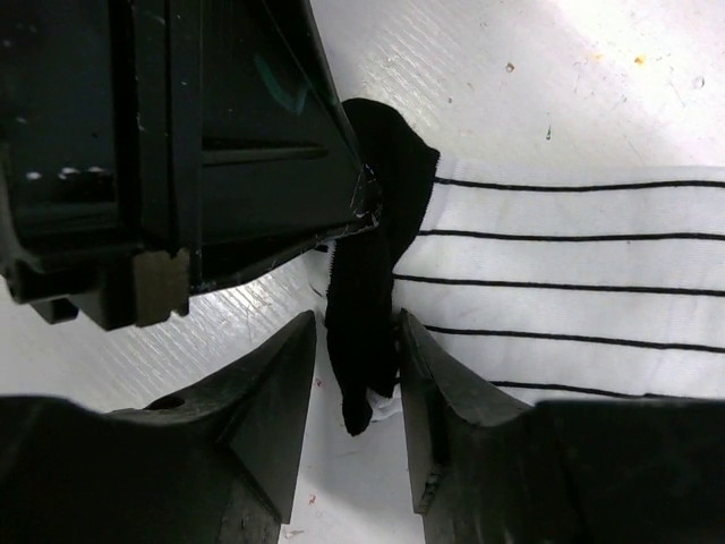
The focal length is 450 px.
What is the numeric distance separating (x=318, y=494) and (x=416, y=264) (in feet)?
0.29

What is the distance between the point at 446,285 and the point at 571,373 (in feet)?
0.17

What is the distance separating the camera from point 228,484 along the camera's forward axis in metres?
0.07

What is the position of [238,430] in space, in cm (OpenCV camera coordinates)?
(-2.1, 2.5, 7.0)

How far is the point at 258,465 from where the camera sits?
8.2 cm

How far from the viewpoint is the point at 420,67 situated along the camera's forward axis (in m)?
0.15

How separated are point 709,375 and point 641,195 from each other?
0.07 meters

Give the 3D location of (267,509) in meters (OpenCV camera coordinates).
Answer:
(-0.021, 0.048, 0.089)

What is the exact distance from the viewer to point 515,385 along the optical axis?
0.15m

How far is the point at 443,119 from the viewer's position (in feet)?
0.49

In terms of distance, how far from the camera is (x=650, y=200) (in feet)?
0.49

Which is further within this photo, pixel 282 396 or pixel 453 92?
pixel 453 92

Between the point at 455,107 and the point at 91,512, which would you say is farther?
the point at 455,107

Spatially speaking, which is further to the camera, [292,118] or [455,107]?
[455,107]

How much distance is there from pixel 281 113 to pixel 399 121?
0.198 feet

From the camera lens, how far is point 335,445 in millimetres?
157

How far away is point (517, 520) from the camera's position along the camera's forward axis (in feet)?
0.13

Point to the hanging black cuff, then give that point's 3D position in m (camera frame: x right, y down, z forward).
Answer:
(368,295), at (-0.001, 0.009, 0.150)
